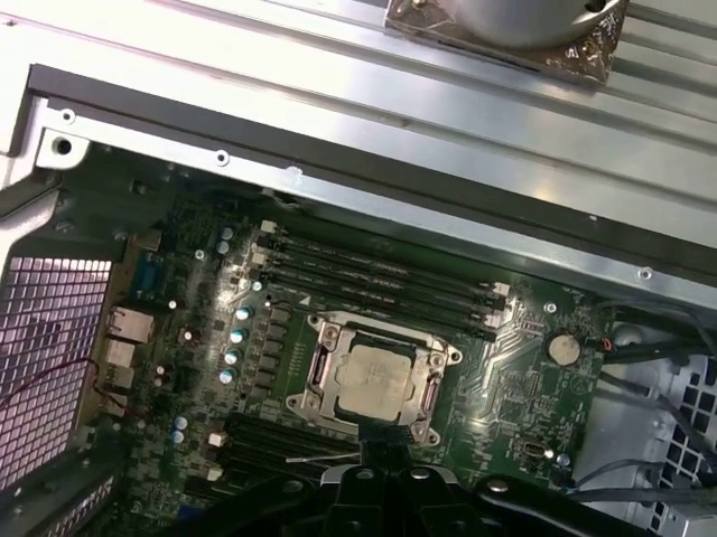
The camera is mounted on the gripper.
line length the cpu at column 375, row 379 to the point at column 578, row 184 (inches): 7.9
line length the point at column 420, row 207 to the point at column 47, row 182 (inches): 5.0
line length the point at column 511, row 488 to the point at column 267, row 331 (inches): 8.1
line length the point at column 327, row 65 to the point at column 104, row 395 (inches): 10.5
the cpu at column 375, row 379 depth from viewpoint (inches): 11.1
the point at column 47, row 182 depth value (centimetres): 15.0
